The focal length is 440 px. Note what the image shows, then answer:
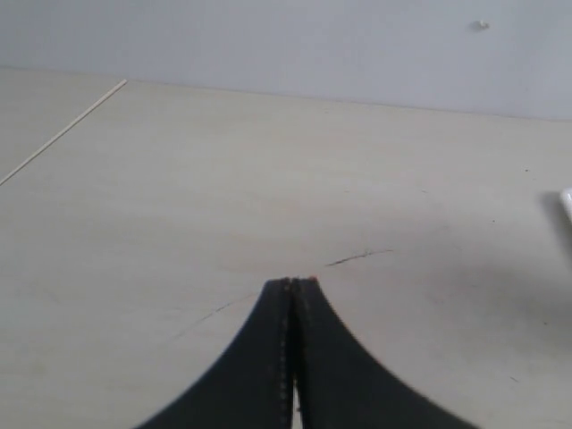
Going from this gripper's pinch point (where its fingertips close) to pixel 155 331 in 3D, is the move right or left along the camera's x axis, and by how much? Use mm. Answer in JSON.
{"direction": "left", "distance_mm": 95}

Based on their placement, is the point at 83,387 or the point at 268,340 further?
the point at 83,387

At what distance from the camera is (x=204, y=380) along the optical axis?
72 mm

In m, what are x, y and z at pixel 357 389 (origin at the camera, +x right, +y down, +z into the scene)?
(0.011, 0.030, 0.068)

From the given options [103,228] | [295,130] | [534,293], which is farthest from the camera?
[295,130]

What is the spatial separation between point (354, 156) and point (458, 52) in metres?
0.230

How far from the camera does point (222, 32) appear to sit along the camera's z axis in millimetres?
652

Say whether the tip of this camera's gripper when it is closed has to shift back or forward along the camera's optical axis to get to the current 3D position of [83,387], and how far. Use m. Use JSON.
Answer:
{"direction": "forward", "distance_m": 0.162}

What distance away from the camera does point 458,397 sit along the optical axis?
286mm

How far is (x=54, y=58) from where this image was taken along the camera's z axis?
28.26 inches

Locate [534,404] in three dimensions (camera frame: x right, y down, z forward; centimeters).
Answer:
(16.0, 13.4, 28.4)

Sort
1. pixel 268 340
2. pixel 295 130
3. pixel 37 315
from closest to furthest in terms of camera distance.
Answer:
pixel 268 340, pixel 37 315, pixel 295 130

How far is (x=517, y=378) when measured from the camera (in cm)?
29.9

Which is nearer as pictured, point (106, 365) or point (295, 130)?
point (106, 365)

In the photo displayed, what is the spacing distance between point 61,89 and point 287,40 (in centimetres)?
35.2

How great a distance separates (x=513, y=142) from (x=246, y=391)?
2.007ft

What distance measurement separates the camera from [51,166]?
1.628 ft

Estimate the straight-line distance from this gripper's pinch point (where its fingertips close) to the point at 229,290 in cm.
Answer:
24.2

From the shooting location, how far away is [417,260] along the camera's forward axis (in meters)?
0.391

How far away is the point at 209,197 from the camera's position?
0.458 m

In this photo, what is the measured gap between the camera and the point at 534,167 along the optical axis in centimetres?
53.5

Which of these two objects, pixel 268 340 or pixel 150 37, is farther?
pixel 150 37

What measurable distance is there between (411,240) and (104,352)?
27.3 centimetres

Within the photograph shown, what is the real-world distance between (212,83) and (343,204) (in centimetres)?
35.4

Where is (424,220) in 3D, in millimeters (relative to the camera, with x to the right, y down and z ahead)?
(139, 26, 440)

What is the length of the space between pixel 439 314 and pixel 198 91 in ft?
1.658

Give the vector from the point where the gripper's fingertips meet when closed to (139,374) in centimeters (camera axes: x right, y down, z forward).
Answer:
(-9.6, 8.6, 17.1)
